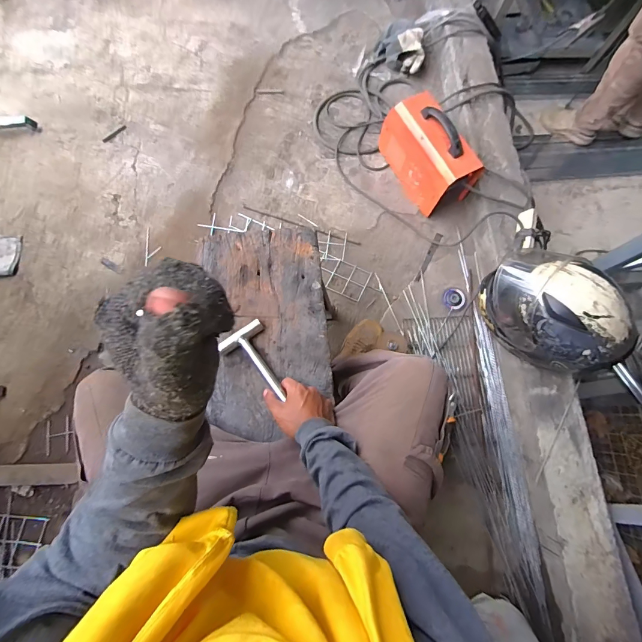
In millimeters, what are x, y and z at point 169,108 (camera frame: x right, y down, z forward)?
(-576, -809, 1329)

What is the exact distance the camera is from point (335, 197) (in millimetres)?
1218

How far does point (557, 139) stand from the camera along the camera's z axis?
5.553 ft

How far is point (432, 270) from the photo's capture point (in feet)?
3.79

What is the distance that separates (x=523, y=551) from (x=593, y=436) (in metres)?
0.38

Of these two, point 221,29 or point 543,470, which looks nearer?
point 543,470

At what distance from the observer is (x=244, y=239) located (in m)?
0.73

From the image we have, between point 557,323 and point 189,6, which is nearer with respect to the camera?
point 557,323

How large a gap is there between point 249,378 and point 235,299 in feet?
0.53

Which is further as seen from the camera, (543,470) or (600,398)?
(600,398)

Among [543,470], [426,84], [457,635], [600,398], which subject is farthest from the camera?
[426,84]

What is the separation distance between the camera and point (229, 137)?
130.4 cm

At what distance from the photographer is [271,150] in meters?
1.28

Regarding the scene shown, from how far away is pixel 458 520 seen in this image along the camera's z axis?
3.113 ft

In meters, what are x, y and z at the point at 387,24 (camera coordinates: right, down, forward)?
(0.271, -1.212, 1.429)

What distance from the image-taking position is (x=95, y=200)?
1202mm

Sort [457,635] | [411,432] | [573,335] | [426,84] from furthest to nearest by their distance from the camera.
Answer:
[426,84] > [573,335] > [411,432] > [457,635]

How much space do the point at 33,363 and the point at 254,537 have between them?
0.97m

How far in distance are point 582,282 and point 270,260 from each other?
684 mm

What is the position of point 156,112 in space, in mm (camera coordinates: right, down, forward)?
(-620, -788, 1321)

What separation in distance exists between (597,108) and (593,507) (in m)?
1.52

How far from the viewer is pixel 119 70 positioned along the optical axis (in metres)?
1.39

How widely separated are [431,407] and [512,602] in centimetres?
75.2
